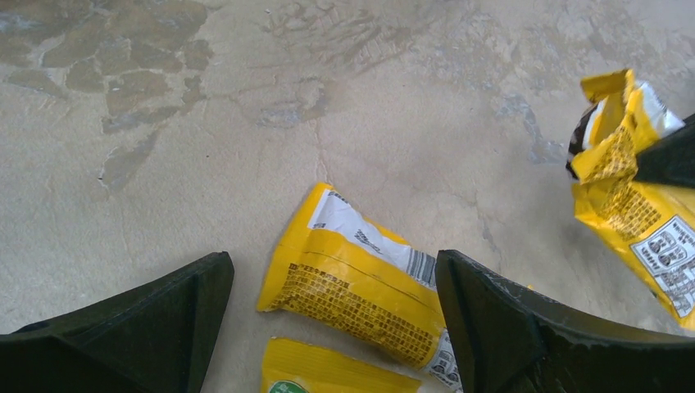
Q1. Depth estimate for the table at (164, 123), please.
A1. 168 millimetres

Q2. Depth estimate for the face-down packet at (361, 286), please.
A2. 146 millimetres

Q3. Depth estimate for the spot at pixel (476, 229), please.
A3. 199 millimetres

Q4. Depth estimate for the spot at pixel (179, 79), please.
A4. 177 millimetres

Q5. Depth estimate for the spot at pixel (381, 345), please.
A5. 146 millimetres

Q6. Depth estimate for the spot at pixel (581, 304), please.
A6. 203 millimetres

